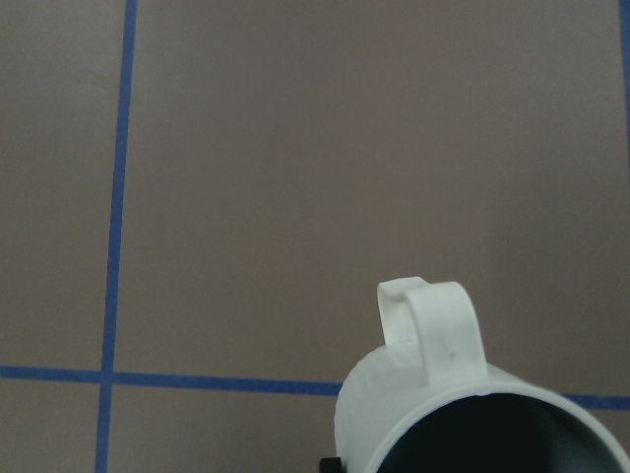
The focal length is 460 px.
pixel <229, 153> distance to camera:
37 cm
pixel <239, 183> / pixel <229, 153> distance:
3 cm
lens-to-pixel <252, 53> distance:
38 cm
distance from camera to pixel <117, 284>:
37 cm
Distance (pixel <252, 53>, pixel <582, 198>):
28 cm
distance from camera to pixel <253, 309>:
36 cm
